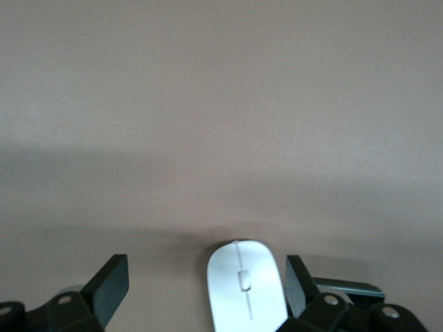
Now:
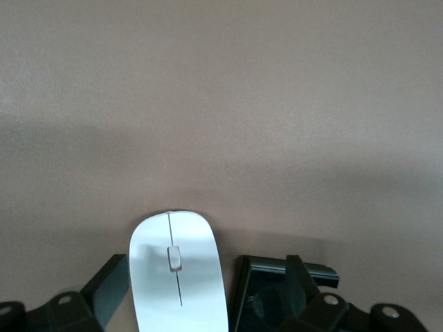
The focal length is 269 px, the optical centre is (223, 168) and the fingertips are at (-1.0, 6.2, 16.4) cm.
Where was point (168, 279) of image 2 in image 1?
[240, 298]
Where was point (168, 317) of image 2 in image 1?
[240, 328]
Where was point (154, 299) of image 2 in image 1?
[229, 315]
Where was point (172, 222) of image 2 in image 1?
[240, 250]
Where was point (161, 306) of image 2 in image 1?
[235, 320]
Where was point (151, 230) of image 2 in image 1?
[224, 257]
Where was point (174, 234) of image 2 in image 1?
[243, 260]
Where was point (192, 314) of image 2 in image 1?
[260, 327]
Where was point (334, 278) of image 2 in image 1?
[379, 295]
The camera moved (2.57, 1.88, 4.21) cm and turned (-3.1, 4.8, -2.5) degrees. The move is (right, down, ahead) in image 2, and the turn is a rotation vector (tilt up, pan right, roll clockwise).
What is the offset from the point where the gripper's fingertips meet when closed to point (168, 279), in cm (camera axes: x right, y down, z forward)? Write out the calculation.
Match in image 1: (240, 298)
Lens distortion: small
Corrected for the turn = (240, 298) rotated by (3.1, -4.8, 2.5) degrees = (212, 280)
Disparity in x = 212 − 168 = 44 px
Pixels from centre = 212 − 223 = -11 px
Depth = (focal length × move right − pixels from centre × move ahead) ÷ disparity = (269 × 2.57 − (-11) × 4.21) ÷ 44 = (691.33 − (-46.31)) ÷ 44 = 737.64 ÷ 44 = 16.8 cm
Right of the camera = (x − centre x) × depth ÷ focal length = (168 − 223) × 16.8 ÷ 269 = -3.4 cm
Down from the camera = (y − centre y) × depth ÷ focal length = (279 − 168) × 16.8 ÷ 269 = 6.9 cm
Offset = (right, down, depth) − fingertips = (-3.4, 6.9, 16.8) − (-1.0, 6.2, 16.4) = (-2.4, 0.7, 0.4) cm
Between the fingers? maybe
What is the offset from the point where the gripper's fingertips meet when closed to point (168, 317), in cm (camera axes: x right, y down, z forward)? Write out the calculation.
Match in image 1: (240, 328)
Lens distortion: small
Corrected for the turn = (240, 328) rotated by (3.1, -4.8, 2.5) degrees = (211, 309)
Disparity in x = 211 − 168 = 43 px
Pixels from centre = 211 − 223 = -12 px
Depth = (focal length × move right − pixels from centre × move ahead) ÷ disparity = (269 × 2.57 − (-12) × 4.21) ÷ 43 = (691.33 − (-50.52)) ÷ 43 = 741.85 ÷ 43 = 17.3 cm
Right of the camera = (x − centre x) × depth ÷ focal length = (168 − 223) × 17.3 ÷ 269 = -3.5 cm
Down from the camera = (y − centre y) × depth ÷ focal length = (317 − 168) × 17.3 ÷ 269 = 9.6 cm
Offset = (right, down, depth) − fingertips = (-3.5, 9.6, 17.3) − (-1.0, 6.2, 16.4) = (-2.5, 3.4, 0.9) cm
Between the fingers? no
